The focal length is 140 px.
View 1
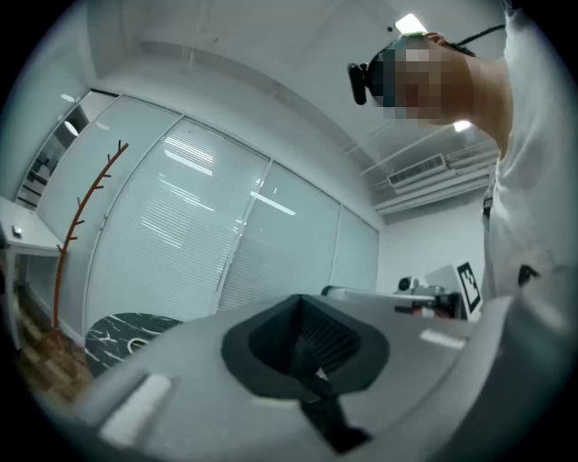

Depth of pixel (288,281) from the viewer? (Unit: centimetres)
~127.9 centimeters
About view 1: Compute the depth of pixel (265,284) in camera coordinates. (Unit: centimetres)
~117.1 centimeters
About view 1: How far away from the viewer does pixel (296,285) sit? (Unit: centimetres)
~131.1 centimeters
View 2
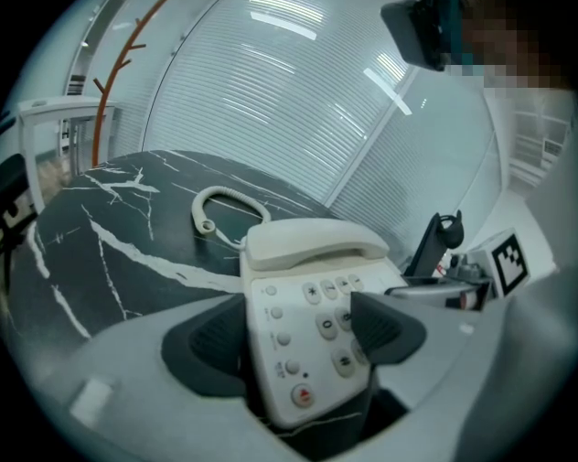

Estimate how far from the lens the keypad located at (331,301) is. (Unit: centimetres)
~9.6 centimeters
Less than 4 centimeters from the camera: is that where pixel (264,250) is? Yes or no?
No
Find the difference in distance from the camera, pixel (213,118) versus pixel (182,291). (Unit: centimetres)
~37.5 centimeters
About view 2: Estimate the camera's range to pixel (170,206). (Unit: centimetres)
~14.5 centimeters
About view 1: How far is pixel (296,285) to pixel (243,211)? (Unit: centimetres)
~86.8 centimeters
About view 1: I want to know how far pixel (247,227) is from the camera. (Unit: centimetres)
~117.4 centimeters
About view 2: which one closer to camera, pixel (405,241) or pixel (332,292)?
Pixel (332,292)
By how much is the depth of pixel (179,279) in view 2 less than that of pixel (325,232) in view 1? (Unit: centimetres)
149.5 centimeters
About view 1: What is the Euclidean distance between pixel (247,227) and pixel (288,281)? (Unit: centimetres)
~63.6 centimeters
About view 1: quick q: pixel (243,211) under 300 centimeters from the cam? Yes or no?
Yes
